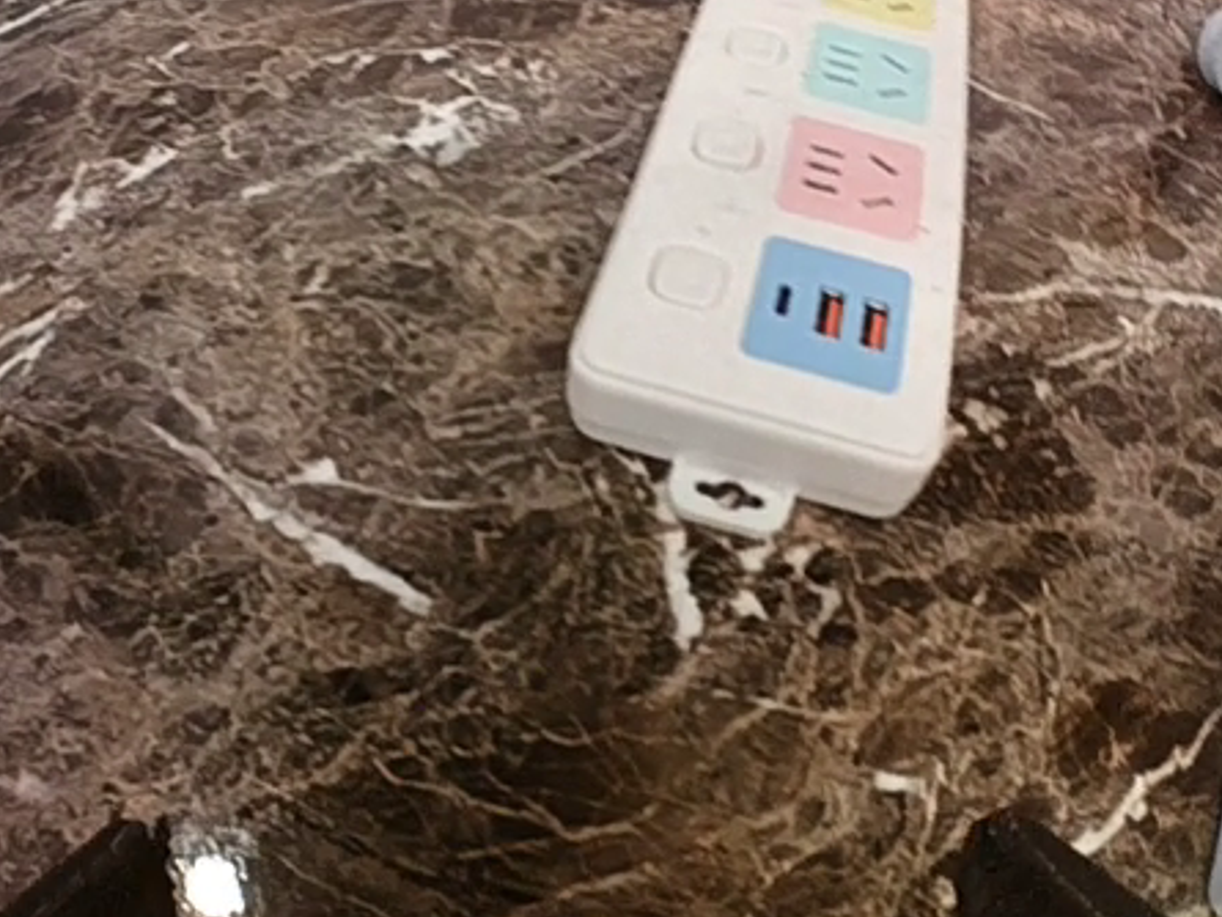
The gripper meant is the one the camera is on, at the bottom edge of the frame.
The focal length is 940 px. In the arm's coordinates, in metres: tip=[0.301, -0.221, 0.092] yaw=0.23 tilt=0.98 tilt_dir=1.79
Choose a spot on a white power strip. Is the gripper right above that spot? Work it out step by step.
White power strip: at (800, 166)
Going straight down, the gripper lands at: (570, 898)
Error right in the picture ≈ 0.056 m
Error up in the picture ≈ 0.155 m
Picture right, in the arm's axes = (cos(yaw), sin(yaw)) = (cos(0.23), sin(0.23)) = (0.974, 0.228)
Picture up, in the arm's axes = (-sin(yaw), cos(yaw)) = (-0.228, 0.974)
Move = error right × picture right + error up × picture up = 0.056 × (0.974, 0.228) + 0.155 × (-0.228, 0.974) = (0.019, 0.164) m
Goal = tip + move = (0.301, -0.221) + (0.019, 0.164) = (0.320, -0.057) m
Distance to move = √(0.019² + 0.164²) = 0.165 m
Lined up (within 0.02 m)? 0.165 ≥ 0.02, so no
